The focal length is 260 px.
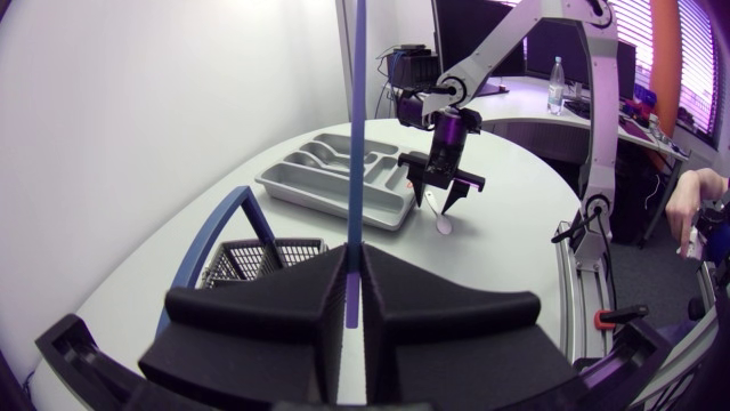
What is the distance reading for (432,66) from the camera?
4.140 feet

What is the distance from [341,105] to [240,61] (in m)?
0.673

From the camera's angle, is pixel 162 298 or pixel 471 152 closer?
pixel 162 298

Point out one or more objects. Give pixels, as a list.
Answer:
- handle [355, 136]

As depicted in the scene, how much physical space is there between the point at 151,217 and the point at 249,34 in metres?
0.647

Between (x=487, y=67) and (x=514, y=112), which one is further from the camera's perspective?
(x=514, y=112)

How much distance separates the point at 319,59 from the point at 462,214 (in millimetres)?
936

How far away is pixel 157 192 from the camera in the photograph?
1.812ft

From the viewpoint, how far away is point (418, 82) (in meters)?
1.280

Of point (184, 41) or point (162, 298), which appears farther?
point (184, 41)

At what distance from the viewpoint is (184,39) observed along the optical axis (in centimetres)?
51.2

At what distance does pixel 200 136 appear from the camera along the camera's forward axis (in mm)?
652

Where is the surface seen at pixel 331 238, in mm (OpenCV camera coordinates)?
(-43, 97, 477)

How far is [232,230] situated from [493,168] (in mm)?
658

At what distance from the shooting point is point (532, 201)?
0.482m

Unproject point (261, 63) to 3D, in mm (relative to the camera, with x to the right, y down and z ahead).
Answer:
(-325, -431, 795)

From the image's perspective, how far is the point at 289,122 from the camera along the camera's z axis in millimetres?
989

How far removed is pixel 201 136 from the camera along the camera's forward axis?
656mm
